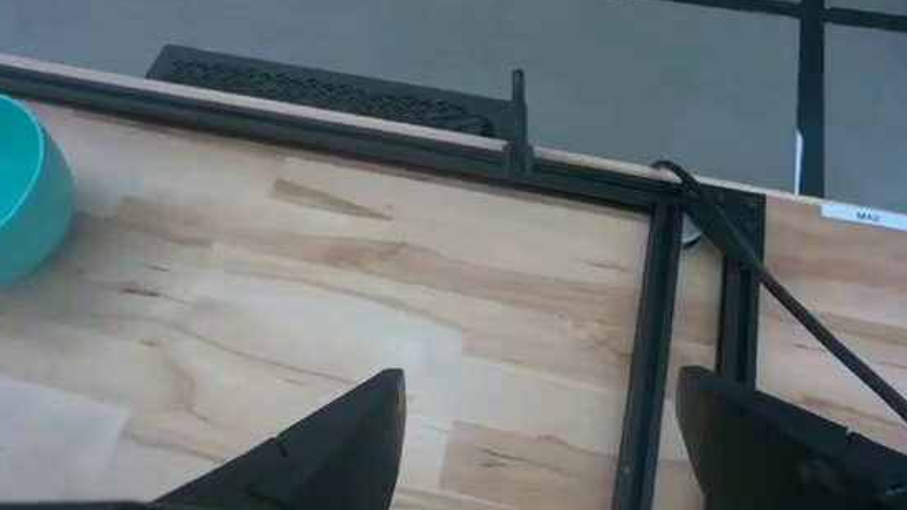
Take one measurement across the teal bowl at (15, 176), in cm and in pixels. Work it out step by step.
Physical span ≈ 12.4 cm
Edge pixels: (16, 101), (16, 280)
Span in pixels = 280 - 101 = 179 px
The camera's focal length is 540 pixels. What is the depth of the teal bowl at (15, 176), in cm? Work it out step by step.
Depth = focal length * physical span / span in pixels = 540 * 12.4 / 179 = 37.4 cm
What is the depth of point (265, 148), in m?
0.441
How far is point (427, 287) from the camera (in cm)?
38.8
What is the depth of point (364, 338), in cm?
37.3
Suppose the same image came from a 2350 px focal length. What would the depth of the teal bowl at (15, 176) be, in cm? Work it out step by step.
Depth = focal length * physical span / span in pixels = 2350 * 12.4 / 179 = 162.8 cm
